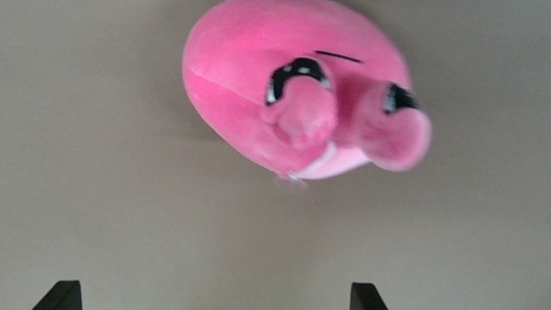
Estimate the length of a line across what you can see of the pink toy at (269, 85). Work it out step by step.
Actual size ~ 17.0 cm
Endpoints: (188, 94), (407, 72)
Size in the image = sqrt((407 - 188)**2 + (94 - 72)**2) = 220 px
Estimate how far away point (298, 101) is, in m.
0.26
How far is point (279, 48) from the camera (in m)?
0.31
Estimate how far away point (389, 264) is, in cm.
57.2
